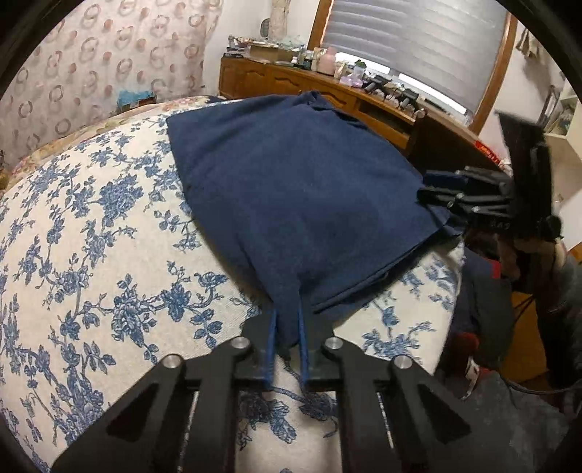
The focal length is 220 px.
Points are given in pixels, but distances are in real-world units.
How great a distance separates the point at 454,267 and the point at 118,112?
7.194 feet

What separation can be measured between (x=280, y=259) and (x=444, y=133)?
2.586 feet

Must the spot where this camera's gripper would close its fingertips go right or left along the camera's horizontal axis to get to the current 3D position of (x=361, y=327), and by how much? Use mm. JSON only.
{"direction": "right", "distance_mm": 51}

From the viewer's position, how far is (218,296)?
13.9 centimetres

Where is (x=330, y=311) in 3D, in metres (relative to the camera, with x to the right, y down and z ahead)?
(0.028, 0.046, 0.142)

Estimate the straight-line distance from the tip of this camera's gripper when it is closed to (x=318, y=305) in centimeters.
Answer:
2.0

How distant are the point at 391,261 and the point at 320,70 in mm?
1791

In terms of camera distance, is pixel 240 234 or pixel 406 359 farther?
pixel 240 234

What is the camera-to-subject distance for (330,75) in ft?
4.370

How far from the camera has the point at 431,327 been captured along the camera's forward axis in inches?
5.74

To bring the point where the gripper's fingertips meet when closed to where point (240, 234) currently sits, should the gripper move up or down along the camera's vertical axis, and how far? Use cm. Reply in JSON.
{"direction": "up", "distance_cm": 3.9}

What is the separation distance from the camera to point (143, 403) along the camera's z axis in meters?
0.044

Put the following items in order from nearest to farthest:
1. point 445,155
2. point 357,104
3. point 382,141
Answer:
point 382,141 → point 445,155 → point 357,104

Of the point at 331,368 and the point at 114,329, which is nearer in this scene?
the point at 331,368

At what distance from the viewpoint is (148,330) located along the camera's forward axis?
111mm

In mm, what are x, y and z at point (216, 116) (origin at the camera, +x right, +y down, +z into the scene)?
(-99, -173, 265)

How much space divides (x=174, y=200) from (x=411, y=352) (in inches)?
9.15

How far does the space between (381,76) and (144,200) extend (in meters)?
1.601

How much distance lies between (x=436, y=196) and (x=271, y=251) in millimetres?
180

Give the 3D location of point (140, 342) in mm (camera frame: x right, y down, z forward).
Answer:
(-90, 62, 104)

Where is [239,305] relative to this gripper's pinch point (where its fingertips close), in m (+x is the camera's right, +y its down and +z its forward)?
(-0.032, 0.006, 0.008)

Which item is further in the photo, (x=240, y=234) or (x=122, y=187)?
(x=122, y=187)

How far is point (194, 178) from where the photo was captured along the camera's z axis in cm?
18.8

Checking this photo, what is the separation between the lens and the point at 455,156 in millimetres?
579

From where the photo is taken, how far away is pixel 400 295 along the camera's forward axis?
0.543 ft

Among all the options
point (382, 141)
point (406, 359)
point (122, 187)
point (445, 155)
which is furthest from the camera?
point (445, 155)

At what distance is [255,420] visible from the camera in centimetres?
9.3
